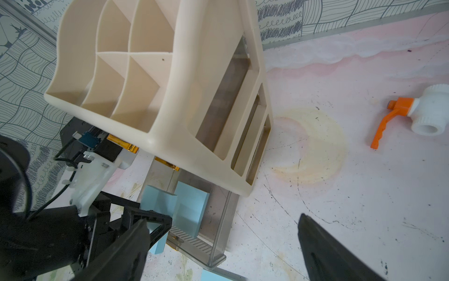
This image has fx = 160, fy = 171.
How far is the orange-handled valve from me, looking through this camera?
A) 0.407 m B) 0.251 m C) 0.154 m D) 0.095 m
B

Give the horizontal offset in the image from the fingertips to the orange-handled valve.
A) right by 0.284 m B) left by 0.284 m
A

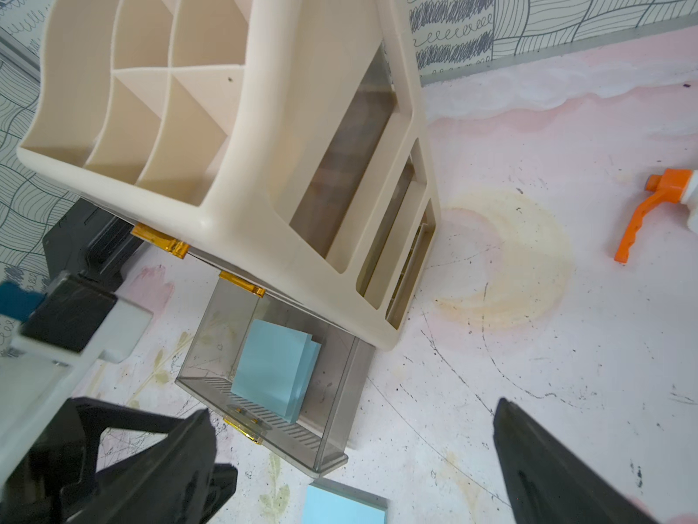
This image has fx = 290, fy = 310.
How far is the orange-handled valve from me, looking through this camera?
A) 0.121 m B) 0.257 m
B

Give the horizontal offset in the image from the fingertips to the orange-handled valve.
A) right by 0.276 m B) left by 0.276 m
A

